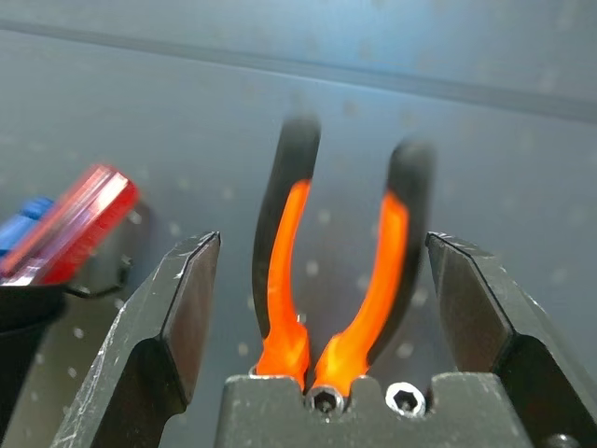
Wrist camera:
Of the surface at (259, 336) and the surface at (406, 206), the more distant from the viewpoint is the surface at (259, 336).
Measured from the camera, the surface at (361, 95) sits behind the surface at (304, 170) by 48 mm.
The distance between the lens and the surface at (141, 343) is 74 mm.
From where the picture was taken, the surface at (151, 432) is about 77 mm away.
